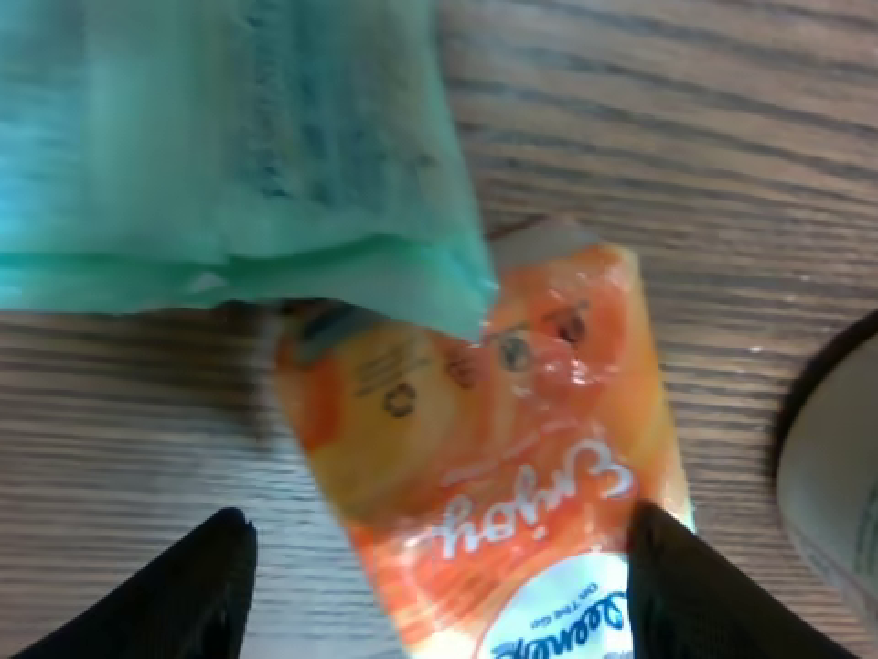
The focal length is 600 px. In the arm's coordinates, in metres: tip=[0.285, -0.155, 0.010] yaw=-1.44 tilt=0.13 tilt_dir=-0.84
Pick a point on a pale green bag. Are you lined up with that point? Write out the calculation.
Pale green bag: at (160, 149)
Where the gripper would land: (427, 541)
Offset right in the picture ≈ -0.030 m
Offset up in the picture ≈ 0.060 m
Picture right, in the arm's axes = (cos(yaw), sin(yaw)) = (cos(-1.44), sin(-1.44)) = (0.130, -0.991)
Picture up, in the arm's axes = (-sin(yaw), cos(yaw)) = (0.991, 0.130)
Move = offset right * picture right + offset up * picture up = -0.030 * (0.130, -0.991) + 0.060 * (0.991, 0.130) = (0.056, 0.038) m
Target = tip + move = (0.285, -0.155) + (0.056, 0.038) = (0.341, -0.117) m
Distance to move = sqrt(0.056^2 + 0.038^2) = 0.068 m
Lined up (within 0.02 m)? 0.068 >= 0.02, so no
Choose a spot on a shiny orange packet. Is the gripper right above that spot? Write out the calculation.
Shiny orange packet: at (485, 478)
Where the gripper would land: (427, 541)
Offset right in the picture ≈ 0.006 m
Offset up in the picture ≈ 0.019 m
Picture right, in the arm's axes = (cos(yaw), sin(yaw)) = (cos(-1.44), sin(-1.44)) = (0.130, -0.991)
Picture up, in the arm's axes = (-sin(yaw), cos(yaw)) = (0.991, 0.130)
Move = offset right * picture right + offset up * picture up = 0.006 * (0.130, -0.991) + 0.019 * (0.991, 0.130) = (0.020, -0.003) m
Target = tip + move = (0.285, -0.155) + (0.020, -0.003) = (0.305, -0.158) m
Distance to move = sqrt(0.020^2 + (-0.003)^2) = 0.02022 m
Lined up (within 0.02 m)? 0.02022 >= 0.02, so no
